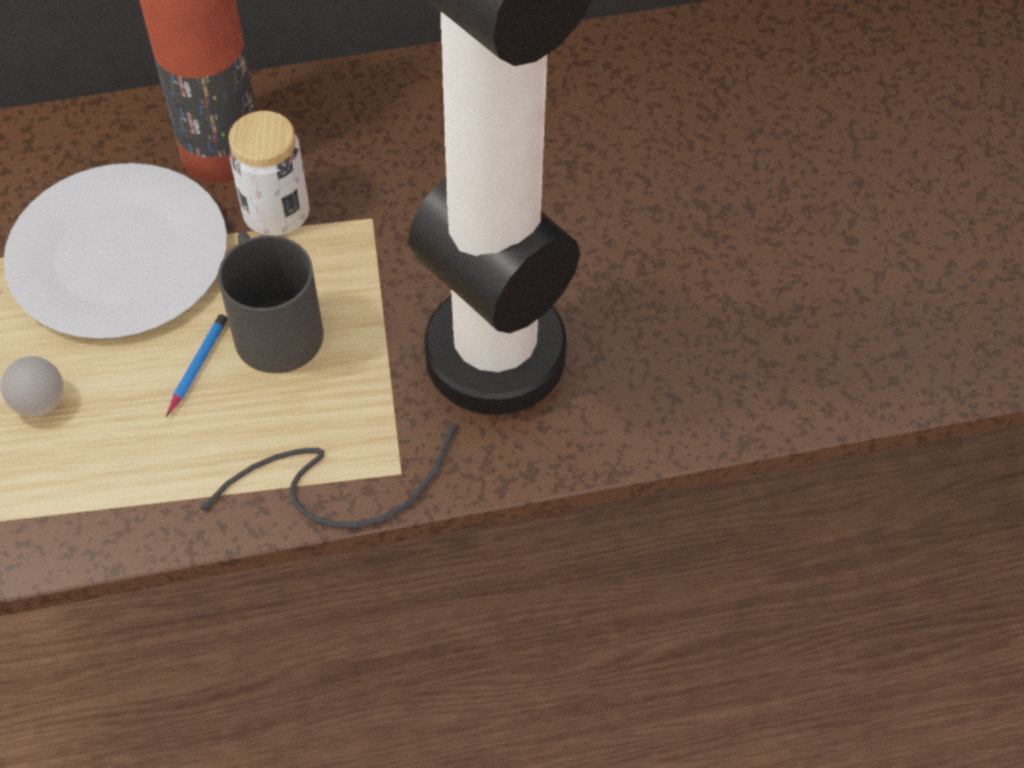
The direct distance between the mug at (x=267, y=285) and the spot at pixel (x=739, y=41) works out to 0.61 m.
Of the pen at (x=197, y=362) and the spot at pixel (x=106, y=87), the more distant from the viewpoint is the spot at pixel (x=106, y=87).
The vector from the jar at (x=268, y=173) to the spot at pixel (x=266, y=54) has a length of 0.42 m.
